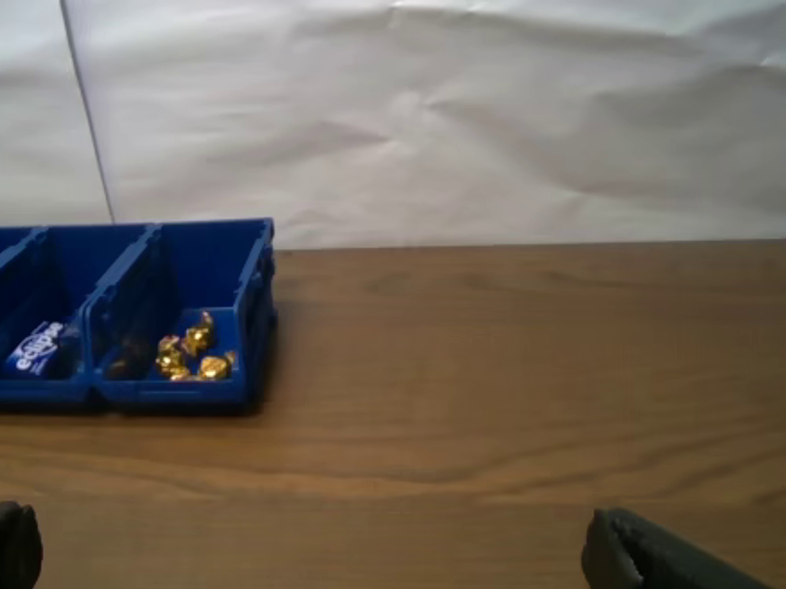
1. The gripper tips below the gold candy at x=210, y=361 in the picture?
Yes.
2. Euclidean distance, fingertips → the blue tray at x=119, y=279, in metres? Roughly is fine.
Roughly 0.33 m.
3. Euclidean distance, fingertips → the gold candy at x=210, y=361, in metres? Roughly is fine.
Roughly 0.33 m.
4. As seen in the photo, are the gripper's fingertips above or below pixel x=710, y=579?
Above.
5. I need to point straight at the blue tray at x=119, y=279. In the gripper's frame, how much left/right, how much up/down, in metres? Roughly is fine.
Left 0.14 m and down 0.08 m.
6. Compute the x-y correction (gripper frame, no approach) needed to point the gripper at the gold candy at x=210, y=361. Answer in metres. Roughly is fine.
Left 0.08 m and down 0.15 m.
